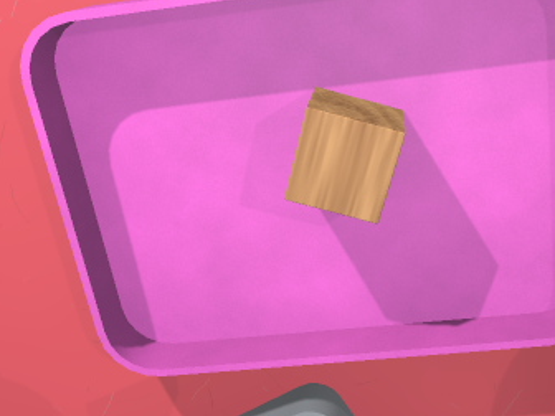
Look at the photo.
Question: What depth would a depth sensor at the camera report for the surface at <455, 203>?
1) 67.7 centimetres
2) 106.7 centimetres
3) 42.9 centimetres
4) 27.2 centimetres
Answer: 4) 27.2 centimetres

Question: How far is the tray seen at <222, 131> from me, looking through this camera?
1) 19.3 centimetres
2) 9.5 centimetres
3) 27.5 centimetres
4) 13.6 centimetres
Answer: 3) 27.5 centimetres

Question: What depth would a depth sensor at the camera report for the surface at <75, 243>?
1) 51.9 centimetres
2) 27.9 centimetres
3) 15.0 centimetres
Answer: 2) 27.9 centimetres

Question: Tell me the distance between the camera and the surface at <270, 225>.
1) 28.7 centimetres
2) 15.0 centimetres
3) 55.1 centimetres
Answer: 1) 28.7 centimetres

